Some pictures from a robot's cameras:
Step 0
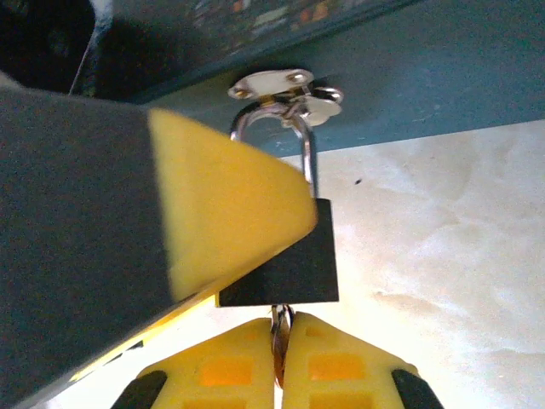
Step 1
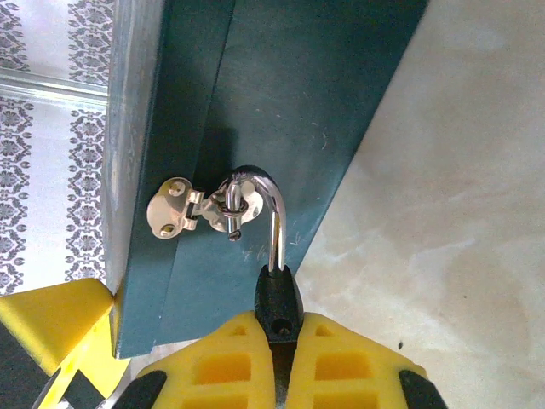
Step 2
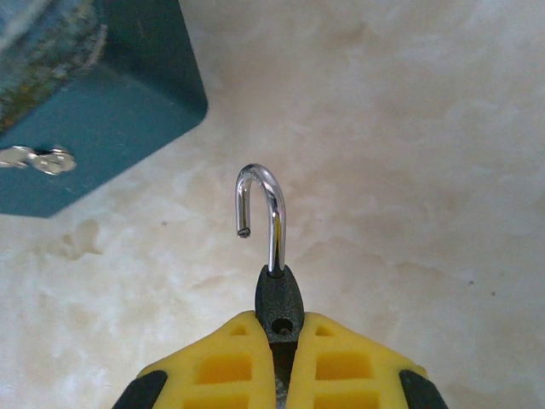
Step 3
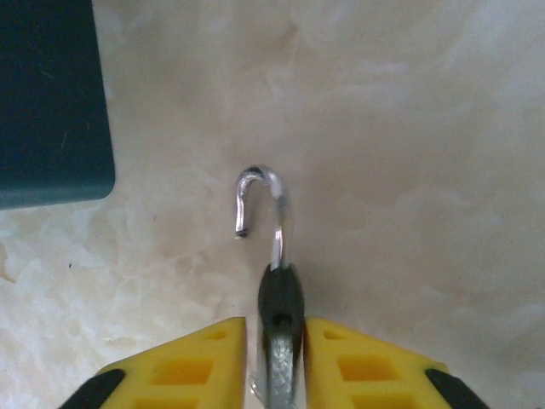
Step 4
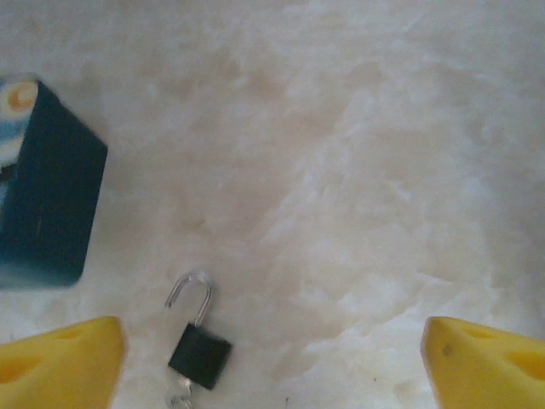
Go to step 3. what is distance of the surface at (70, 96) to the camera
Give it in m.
0.129 m
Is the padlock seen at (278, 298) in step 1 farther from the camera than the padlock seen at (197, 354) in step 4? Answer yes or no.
no
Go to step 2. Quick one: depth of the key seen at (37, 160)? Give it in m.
0.177 m
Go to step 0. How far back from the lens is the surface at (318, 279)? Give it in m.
0.077 m
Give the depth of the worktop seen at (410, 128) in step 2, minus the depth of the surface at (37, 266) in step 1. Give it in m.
-0.450 m
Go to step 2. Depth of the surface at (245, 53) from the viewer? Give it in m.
0.195 m
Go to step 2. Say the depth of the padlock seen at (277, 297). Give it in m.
0.091 m
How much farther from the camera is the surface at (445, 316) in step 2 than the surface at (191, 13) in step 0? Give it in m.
0.046 m
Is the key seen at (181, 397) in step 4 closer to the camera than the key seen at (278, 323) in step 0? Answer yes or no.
no
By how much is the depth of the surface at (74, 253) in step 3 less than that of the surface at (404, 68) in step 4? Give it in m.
0.104 m
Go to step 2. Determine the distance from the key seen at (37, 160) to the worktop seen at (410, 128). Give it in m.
0.190 m
